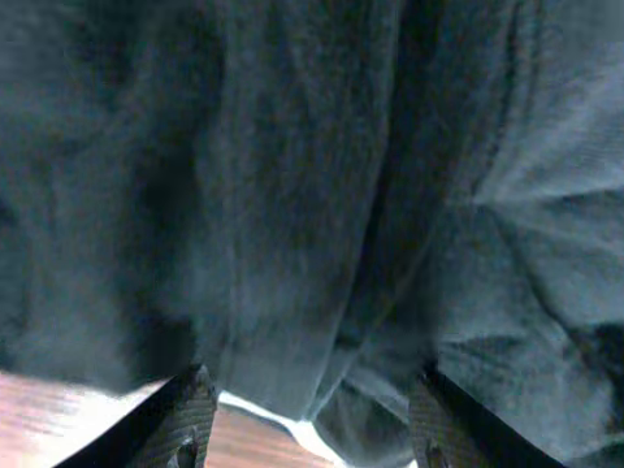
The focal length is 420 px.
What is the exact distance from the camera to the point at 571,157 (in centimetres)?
6.3

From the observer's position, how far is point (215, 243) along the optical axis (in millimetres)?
82

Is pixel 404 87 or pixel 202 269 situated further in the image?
pixel 202 269

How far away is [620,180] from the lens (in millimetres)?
65

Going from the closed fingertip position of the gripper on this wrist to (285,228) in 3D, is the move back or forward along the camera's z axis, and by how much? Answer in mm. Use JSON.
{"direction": "back", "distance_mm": 17}

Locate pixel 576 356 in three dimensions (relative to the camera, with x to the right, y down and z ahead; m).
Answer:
(0.056, 0.026, 0.090)

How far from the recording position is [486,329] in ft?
0.274

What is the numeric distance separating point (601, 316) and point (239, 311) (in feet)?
0.248

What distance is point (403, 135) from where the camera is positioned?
0.068 m

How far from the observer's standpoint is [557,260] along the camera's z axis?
8.2 cm

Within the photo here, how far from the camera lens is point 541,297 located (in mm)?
85

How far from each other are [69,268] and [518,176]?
8.7cm

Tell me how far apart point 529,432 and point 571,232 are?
46 millimetres

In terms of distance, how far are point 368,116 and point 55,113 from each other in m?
0.055

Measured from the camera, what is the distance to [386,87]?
0.212 feet

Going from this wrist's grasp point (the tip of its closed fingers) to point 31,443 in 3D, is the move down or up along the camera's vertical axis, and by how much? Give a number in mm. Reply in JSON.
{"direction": "down", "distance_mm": 61}

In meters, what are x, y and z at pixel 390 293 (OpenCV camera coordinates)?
(0.015, 0.012, 0.083)

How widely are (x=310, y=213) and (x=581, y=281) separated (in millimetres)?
56

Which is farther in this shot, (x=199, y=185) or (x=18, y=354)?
(x=18, y=354)

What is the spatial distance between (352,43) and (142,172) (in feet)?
0.144

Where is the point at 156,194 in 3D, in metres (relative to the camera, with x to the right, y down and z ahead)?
(-0.029, -0.008, 0.080)

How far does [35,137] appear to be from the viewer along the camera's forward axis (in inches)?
3.10

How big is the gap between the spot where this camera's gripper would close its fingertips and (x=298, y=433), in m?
0.044

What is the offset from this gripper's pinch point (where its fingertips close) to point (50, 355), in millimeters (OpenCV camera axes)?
(-60, -6, 3)
